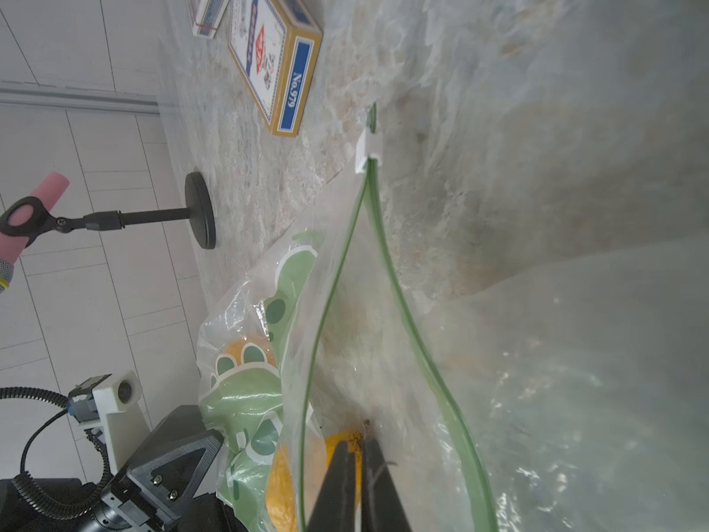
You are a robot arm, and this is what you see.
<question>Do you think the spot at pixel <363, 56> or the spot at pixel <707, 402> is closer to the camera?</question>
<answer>Weighing the spot at pixel <363, 56> against the spot at pixel <707, 402> for camera distance, the nearer is the spot at pixel <707, 402>.</answer>
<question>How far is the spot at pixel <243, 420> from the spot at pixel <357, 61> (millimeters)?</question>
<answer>The straight-line distance between the spot at pixel <243, 420> and the spot at pixel <357, 61> is 246 mm.</answer>
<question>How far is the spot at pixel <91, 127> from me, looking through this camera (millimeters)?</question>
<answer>The estimated depth of the spot at pixel <91, 127> from the camera is 678 mm.</answer>
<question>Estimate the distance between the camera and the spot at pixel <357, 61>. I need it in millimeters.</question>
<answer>From the lens, the spot at pixel <357, 61> is about 152 mm away.</answer>
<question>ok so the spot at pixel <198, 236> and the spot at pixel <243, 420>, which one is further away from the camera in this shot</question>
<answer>Of the spot at pixel <198, 236> and the spot at pixel <243, 420>, the more remote from the camera is the spot at pixel <198, 236>.</answer>
